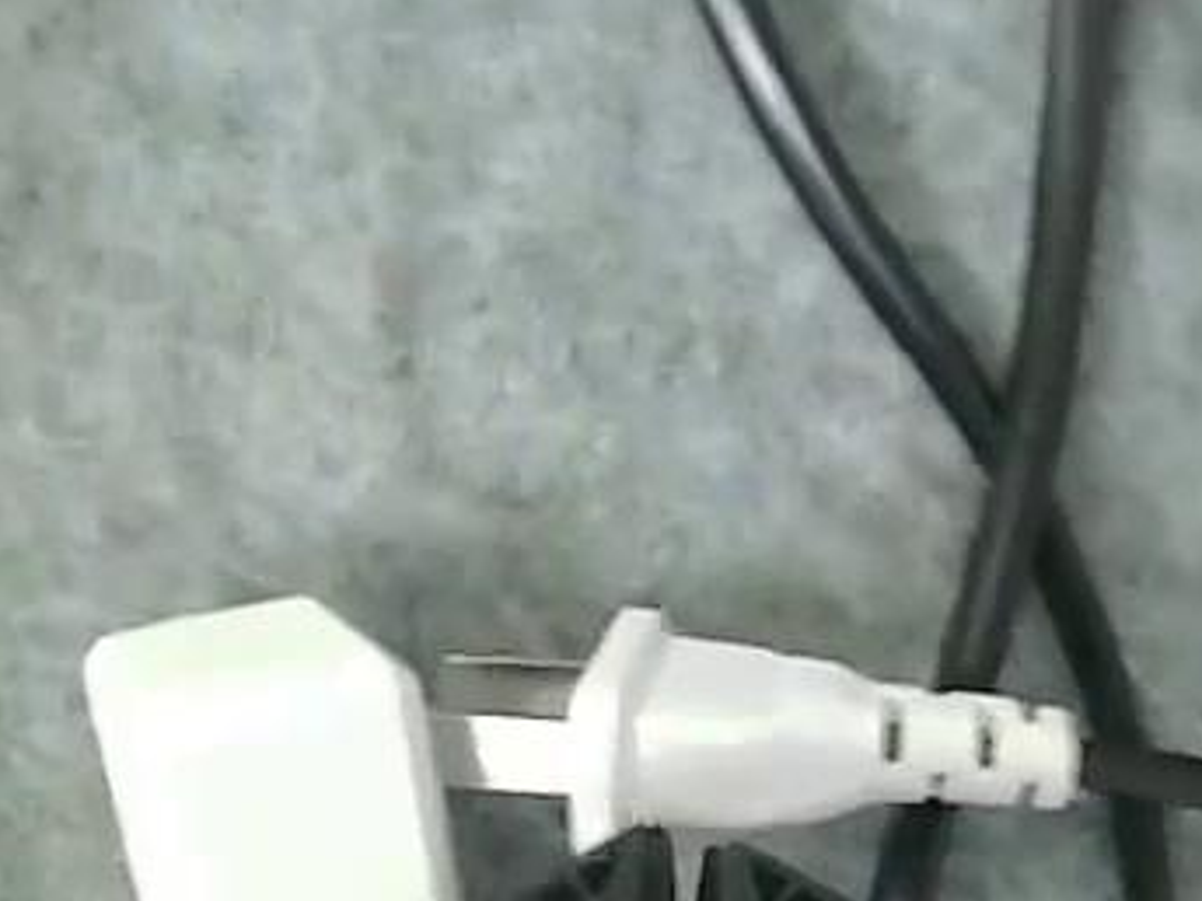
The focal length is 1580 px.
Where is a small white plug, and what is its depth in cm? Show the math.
Pixel: (263, 735)
Opposite edges: (136, 882), (441, 808)
Apparent size = √((441 − 136)² + (882 − 808)²) = 314 px
Real size ≈ 2.6 cm
Depth = focal length × real size / apparent size = 1580 × 2.6 / 314 = 13.1 cm
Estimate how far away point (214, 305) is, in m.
0.16
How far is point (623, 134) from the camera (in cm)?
15.4
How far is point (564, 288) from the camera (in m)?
0.15
